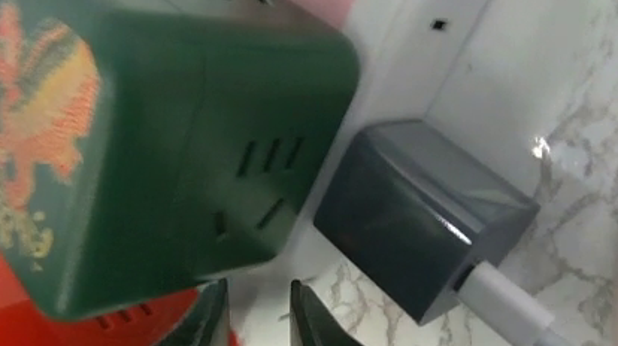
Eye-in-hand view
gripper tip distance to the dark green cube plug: 7.8 cm
